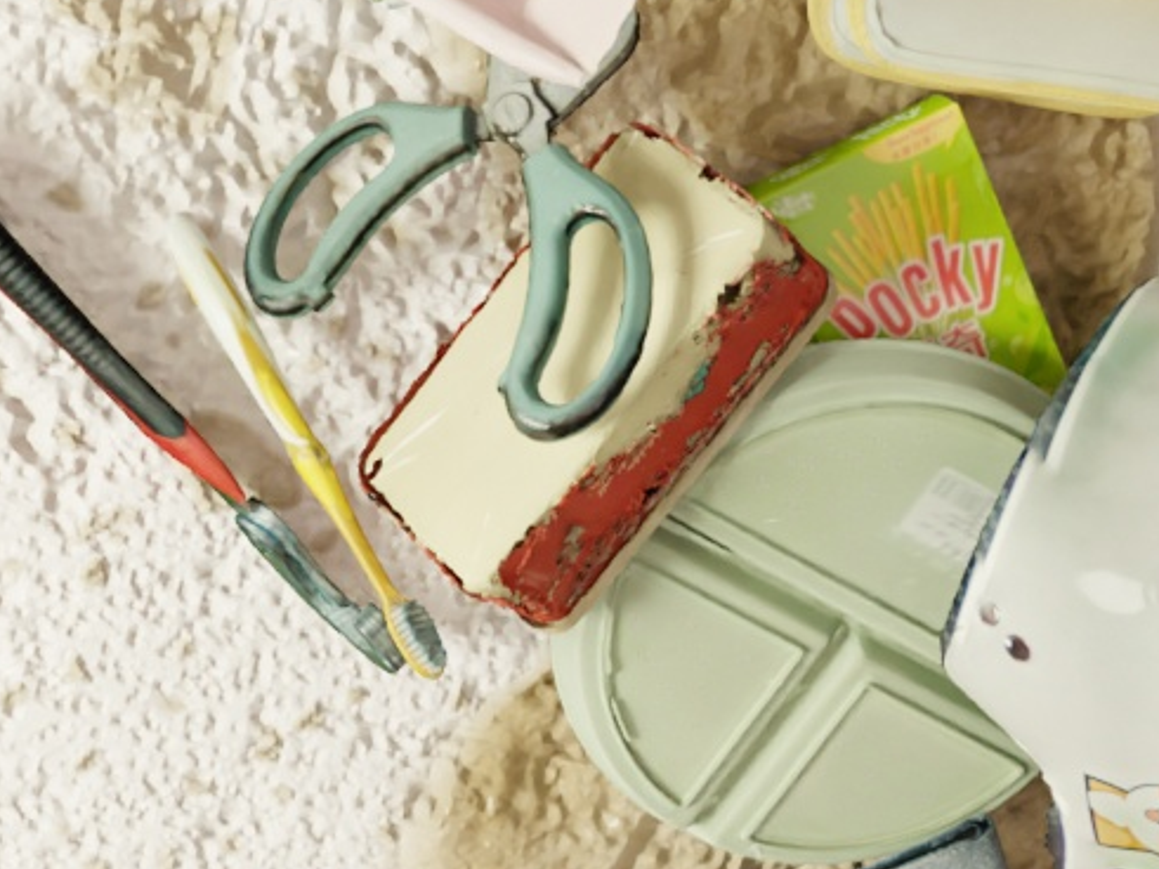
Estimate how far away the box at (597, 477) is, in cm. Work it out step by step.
Edge pixels: (745, 193), (436, 564)
Actual size ≈ 17.0 cm
Size in pixels = √((745 − 436)² + (564 − 193)²) = 483 px
Focal length ≈ 2170 px
Distance from the camera = focal length × actual size / size in pixels = 2170 × 17.0 / 483 = 76.4 cm
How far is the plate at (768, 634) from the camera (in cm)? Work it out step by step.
Edge pixels: (814, 343), (814, 863)
Actual size ≈ 19.9 cm
Size in pixels = 863 − 343 = 520 px
Distance from the camera = focal length × actual size / size in pixels = 2170 × 19.9 / 520 = 83.0 cm
